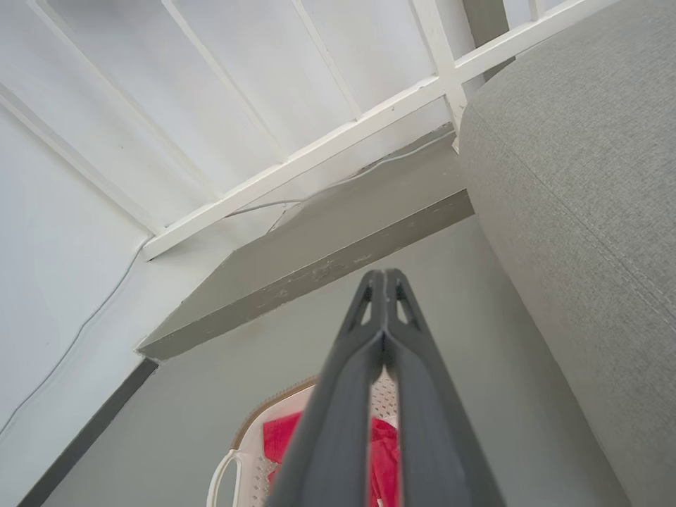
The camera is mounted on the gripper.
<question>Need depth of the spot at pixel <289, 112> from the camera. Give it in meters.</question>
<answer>0.978 meters.</answer>
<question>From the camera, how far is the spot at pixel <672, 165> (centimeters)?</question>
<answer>18.2 centimeters.</answer>
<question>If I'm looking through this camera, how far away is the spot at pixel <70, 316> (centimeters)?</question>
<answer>86.5 centimeters.</answer>
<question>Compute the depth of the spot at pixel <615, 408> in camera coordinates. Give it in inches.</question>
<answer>8.1 inches.</answer>
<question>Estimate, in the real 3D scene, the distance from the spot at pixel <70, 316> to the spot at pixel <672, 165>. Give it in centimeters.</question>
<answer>110.1 centimeters.</answer>
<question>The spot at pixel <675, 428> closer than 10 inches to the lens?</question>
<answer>Yes.</answer>
